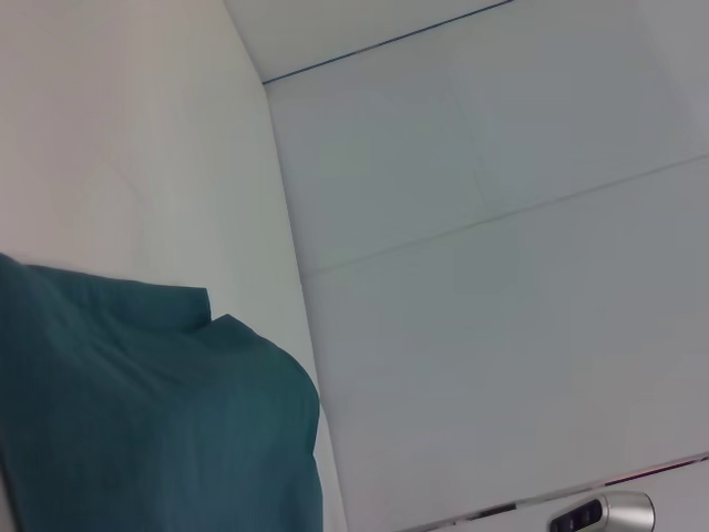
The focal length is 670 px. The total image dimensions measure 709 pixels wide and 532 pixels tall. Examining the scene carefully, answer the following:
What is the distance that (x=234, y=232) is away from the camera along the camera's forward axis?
68.6 centimetres

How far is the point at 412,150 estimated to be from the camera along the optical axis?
1021 mm

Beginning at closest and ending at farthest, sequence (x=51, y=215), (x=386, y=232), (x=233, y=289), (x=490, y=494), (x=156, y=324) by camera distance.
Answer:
(x=51, y=215)
(x=156, y=324)
(x=233, y=289)
(x=490, y=494)
(x=386, y=232)

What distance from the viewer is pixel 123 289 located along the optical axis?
392 mm

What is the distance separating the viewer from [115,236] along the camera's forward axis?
409 millimetres

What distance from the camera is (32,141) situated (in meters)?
0.344

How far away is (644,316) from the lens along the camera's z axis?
0.826 metres

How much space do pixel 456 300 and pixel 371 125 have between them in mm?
330

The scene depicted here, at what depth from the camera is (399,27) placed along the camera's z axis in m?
1.095

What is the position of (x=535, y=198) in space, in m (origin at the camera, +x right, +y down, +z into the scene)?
(0.259, -0.099, 0.931)

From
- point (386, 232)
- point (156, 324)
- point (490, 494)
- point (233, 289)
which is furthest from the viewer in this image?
point (386, 232)

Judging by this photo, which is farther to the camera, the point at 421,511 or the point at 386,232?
the point at 386,232

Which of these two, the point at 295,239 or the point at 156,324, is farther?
the point at 295,239

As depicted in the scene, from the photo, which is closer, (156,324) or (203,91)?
(156,324)

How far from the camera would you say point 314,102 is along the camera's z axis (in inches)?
43.71

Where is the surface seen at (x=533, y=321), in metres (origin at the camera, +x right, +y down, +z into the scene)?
(0.237, 0.065, 0.861)

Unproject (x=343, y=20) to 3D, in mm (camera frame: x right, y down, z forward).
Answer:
(-4, -393, 1066)

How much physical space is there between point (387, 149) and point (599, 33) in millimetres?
355

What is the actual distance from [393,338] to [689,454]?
0.368 metres

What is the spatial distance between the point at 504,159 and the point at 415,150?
13.3 centimetres

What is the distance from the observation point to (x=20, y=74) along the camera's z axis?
35.2cm

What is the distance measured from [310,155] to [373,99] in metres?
0.136

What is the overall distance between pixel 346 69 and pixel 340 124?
4.24 inches
